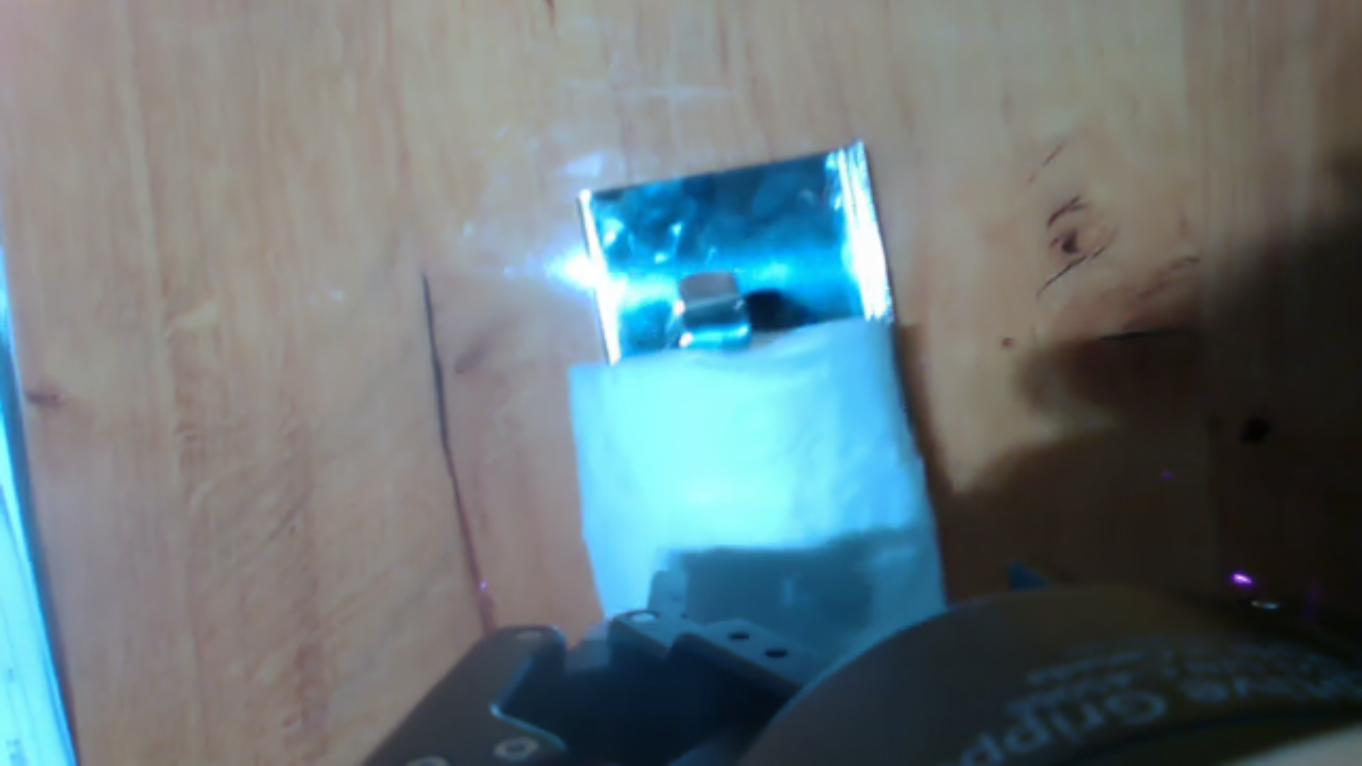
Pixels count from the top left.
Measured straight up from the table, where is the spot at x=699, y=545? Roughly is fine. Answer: 117 mm.
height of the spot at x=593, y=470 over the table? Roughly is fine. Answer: 102 mm.
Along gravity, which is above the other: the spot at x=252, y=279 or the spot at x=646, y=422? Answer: The spot at x=646, y=422.
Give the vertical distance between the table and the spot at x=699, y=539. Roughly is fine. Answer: 118 mm.
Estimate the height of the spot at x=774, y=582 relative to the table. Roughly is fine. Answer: 116 mm.
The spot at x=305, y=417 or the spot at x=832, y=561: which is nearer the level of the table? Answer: The spot at x=305, y=417.
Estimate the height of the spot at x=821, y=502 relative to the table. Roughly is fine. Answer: 112 mm.
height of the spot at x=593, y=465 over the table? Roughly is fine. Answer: 102 mm.
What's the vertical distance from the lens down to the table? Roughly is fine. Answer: 347 mm.
